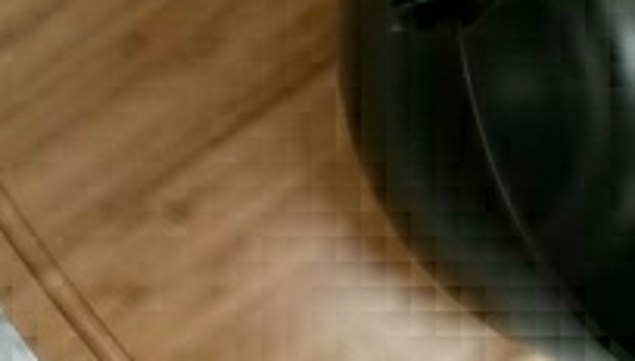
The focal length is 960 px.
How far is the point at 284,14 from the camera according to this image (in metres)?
0.336

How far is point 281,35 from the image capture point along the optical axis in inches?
13.21

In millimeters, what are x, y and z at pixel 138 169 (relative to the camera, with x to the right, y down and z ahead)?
(-62, -4, 331)

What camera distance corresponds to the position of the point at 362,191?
334 millimetres

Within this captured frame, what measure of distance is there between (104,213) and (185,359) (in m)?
0.058

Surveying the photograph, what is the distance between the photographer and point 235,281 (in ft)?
1.084

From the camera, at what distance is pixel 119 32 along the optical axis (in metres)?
0.334

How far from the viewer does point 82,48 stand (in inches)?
13.10

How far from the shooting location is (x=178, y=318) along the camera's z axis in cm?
32.9

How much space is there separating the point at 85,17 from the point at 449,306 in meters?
0.162

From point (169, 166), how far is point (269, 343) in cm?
7.0

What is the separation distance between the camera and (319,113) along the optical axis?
335mm

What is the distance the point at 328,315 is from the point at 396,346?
26 millimetres

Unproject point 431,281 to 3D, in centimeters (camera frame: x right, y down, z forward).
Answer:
(3.9, 3.5, 33.4)

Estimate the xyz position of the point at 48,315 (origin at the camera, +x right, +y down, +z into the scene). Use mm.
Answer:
(-93, 47, 328)

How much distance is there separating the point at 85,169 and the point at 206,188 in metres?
0.043

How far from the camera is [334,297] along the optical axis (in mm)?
332
